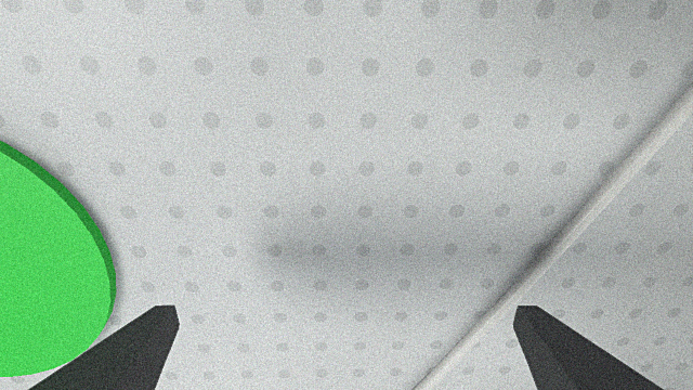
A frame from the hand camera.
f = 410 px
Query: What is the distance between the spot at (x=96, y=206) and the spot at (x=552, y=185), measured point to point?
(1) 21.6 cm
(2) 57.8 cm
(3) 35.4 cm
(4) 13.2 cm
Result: 4
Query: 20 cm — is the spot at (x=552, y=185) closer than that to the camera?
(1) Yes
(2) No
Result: 1
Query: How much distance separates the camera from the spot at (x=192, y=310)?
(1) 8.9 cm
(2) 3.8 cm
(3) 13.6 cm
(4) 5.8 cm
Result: 3
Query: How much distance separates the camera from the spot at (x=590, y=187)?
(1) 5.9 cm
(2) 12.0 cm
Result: 2
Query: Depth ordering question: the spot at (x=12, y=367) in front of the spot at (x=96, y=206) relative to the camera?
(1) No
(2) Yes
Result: 1
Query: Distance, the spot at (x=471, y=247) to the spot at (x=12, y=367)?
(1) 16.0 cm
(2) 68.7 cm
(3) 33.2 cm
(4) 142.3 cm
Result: 1
